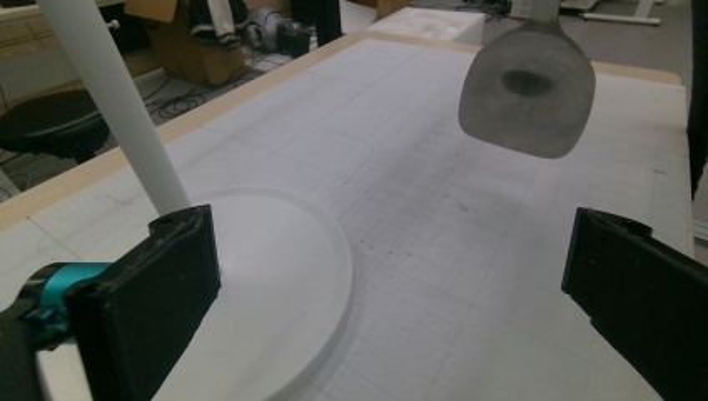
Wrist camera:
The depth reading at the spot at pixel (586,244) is 3.4 in.
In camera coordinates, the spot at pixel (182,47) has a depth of 79.4 in.
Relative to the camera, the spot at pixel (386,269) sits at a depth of 10.6 in.
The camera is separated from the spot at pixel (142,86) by 85.9 in.
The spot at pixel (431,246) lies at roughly 11.2 in from the camera.
